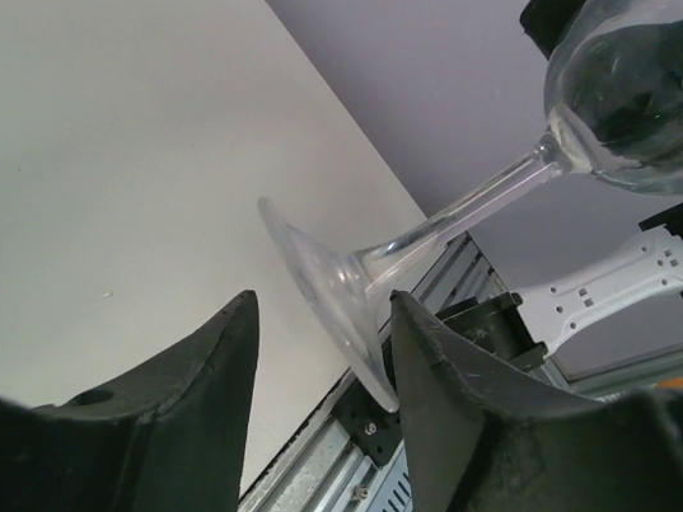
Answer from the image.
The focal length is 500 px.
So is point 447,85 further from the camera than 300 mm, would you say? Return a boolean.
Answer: True
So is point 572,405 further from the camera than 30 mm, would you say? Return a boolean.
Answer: True
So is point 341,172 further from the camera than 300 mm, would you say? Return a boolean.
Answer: True
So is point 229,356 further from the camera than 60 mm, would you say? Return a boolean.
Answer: True
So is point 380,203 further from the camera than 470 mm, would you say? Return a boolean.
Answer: True
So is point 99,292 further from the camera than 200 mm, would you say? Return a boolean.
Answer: True
